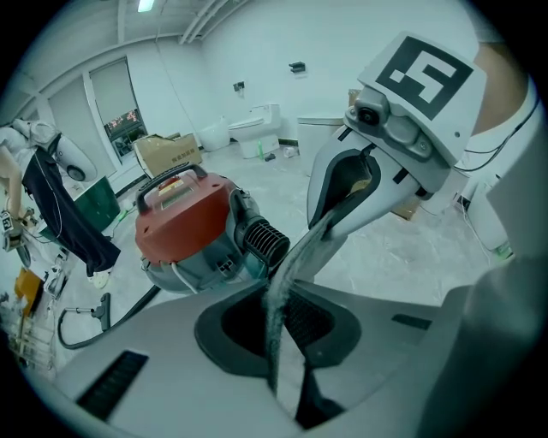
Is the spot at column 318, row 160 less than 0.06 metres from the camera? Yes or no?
No
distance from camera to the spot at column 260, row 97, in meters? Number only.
1.588
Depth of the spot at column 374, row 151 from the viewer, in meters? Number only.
0.090
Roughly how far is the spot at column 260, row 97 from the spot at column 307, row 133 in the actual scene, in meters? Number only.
1.585
